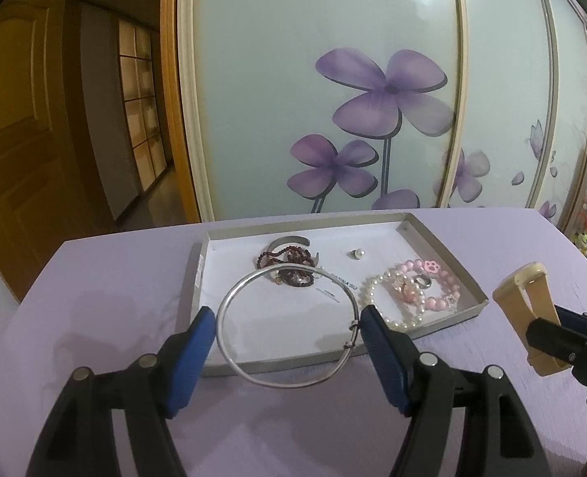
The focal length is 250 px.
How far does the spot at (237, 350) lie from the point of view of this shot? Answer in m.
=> 0.204 meters
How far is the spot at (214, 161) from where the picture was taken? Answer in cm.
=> 65.5 centimeters
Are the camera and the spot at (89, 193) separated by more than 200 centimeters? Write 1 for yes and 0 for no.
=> 0
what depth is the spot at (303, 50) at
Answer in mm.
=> 511 millimeters
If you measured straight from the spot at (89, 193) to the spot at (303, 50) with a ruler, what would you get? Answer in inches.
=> 60.7 inches
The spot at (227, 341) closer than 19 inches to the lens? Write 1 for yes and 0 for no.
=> 1
